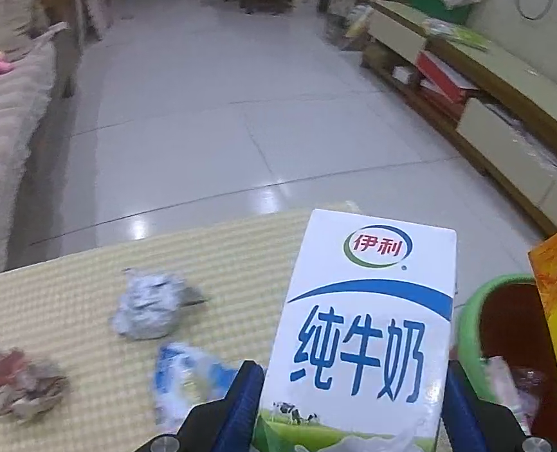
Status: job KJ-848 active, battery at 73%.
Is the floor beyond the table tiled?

Yes, it is.

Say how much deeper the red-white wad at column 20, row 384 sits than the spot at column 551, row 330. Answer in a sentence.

The range offset of the red-white wad at column 20, row 384 beyond the spot at column 551, row 330 is 101 millimeters.

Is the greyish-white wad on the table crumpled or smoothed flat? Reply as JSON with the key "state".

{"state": "crumpled"}

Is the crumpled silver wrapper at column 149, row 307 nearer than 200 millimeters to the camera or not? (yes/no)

no

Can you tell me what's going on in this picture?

A gripper holds a white and blue milk carton above a table scattered with crumpled wrappers, next to a green-rimmed bin, with a tiled floor and a low cabinet behind.

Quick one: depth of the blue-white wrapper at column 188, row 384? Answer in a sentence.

By my estimate, the blue-white wrapper at column 188, row 384 is 294 millimeters from the camera.

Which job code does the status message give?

The job code is KJ-848.

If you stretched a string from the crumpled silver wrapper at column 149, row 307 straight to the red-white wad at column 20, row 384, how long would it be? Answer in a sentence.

Taking depth into account, the crumpled silver wrapper at column 149, row 307 and the red-white wad at column 20, row 384 are 143 millimeters apart.

